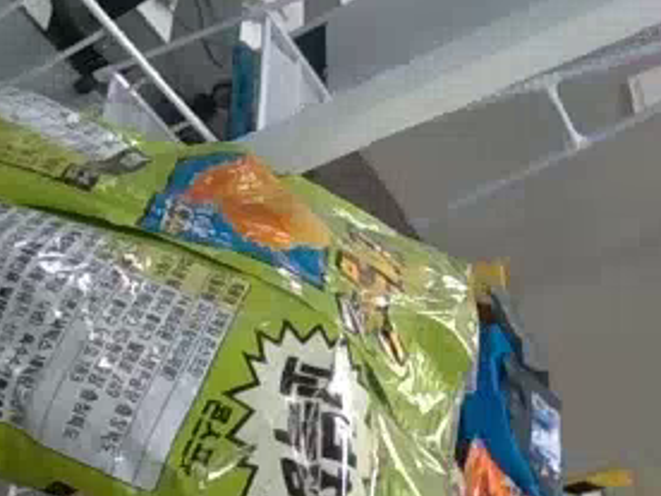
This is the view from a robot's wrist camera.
Measure point <614, 228> to point <408, 480>, straight line. Measure in feet. A rough figure will do. Say it as you would aloud.
Five feet.
Find out if point <348, 37> is farther than 6 feet from the camera
Yes.
Could you figure out which of point <614, 228> and point <408, 480> is farther away?
Point <614, 228>.
